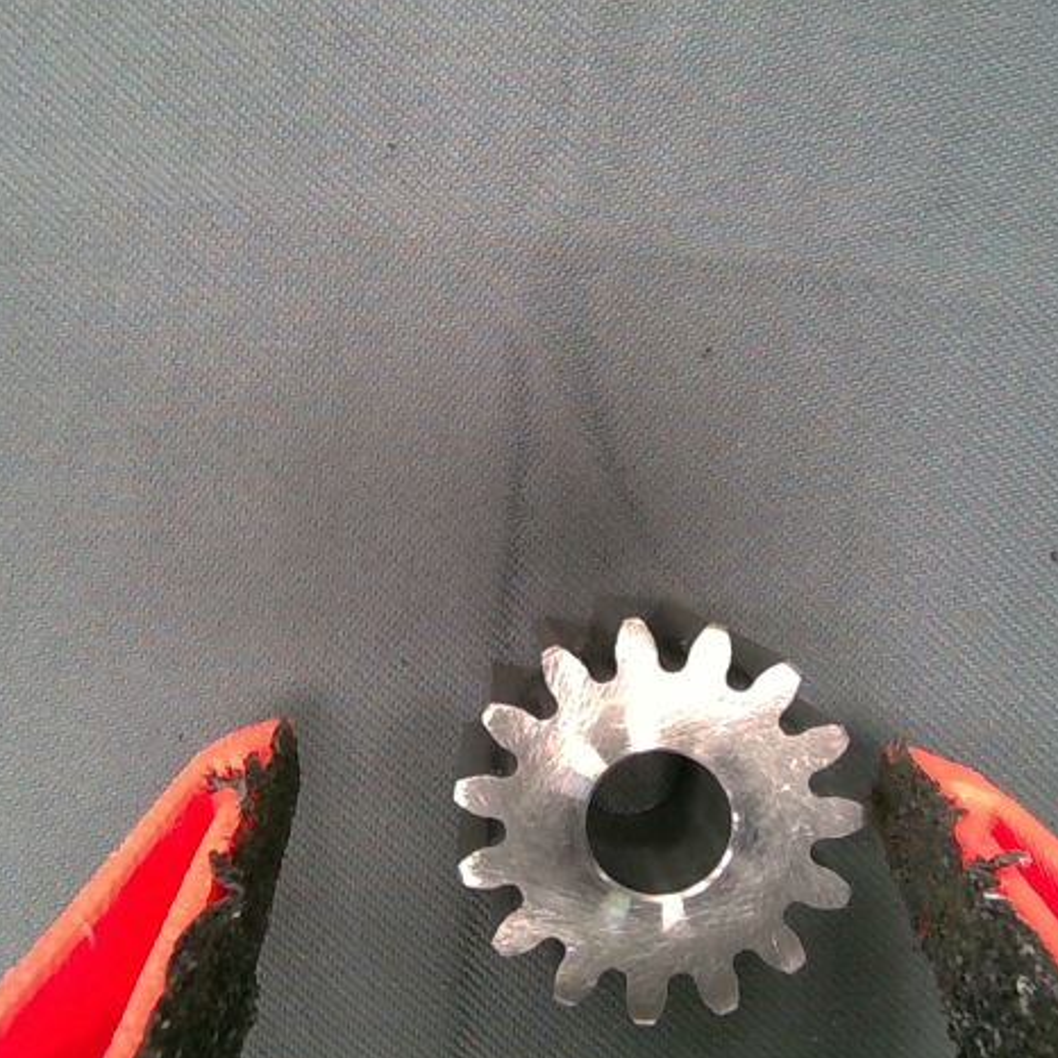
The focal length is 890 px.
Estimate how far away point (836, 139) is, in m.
0.112
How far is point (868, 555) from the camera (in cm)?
11.5
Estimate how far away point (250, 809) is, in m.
0.083
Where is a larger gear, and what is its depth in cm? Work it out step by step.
Position in the image: (655, 934)
Edges: (628, 620), (680, 973)
Span in the image = √((680 − 628)² + (973 − 620)²) = 357 px
Actual span ≈ 3.7 cm
Depth = focal length × actual span ÷ span in the image = 890 × 3.7 ÷ 357 = 9.2 cm
